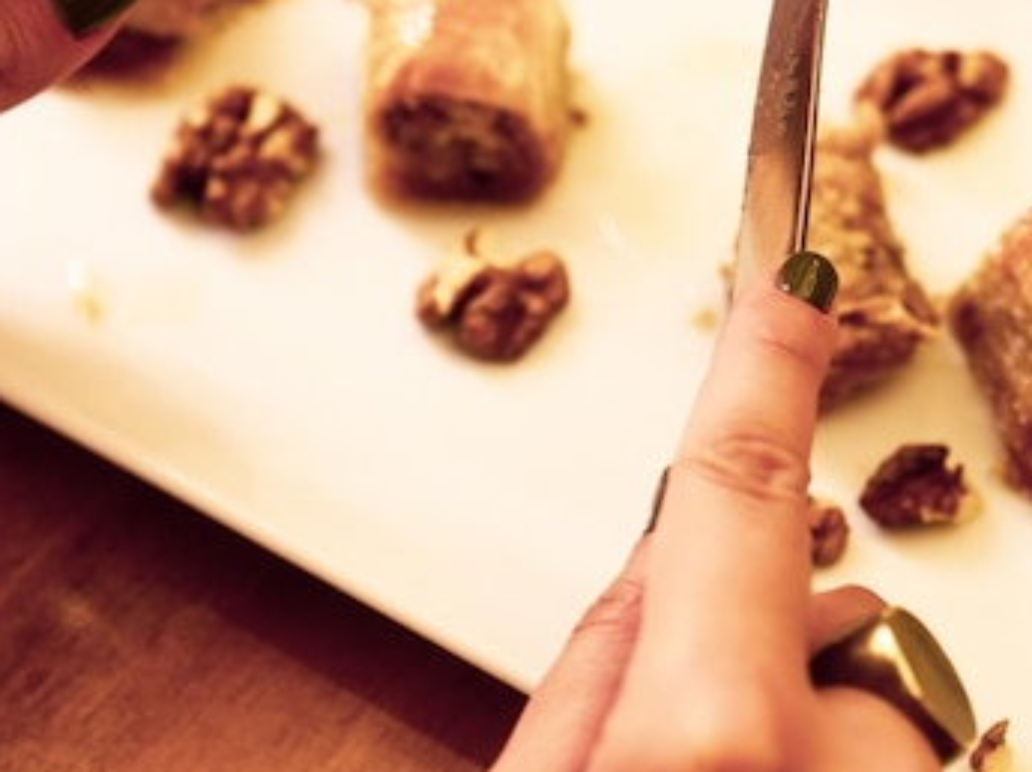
- viewer distance to the chopped walnut near (237, 157): 0.567 m
- camera-to-baklava piece near (865, 267) distance: 0.545 m
- measured distance the baklava piece near (865, 267) to the chopped walnut near (237, 157): 0.121 m
- point (848, 34) range from camera: 0.596 m
- the knife blade distance from lens: 0.490 m
- closest between point (201, 525) and point (758, 635): point (758, 635)
- Distance (point (201, 525), the knife blade near (794, 67)): 0.141 m
- distance from point (758, 635) to point (145, 91): 0.233 m
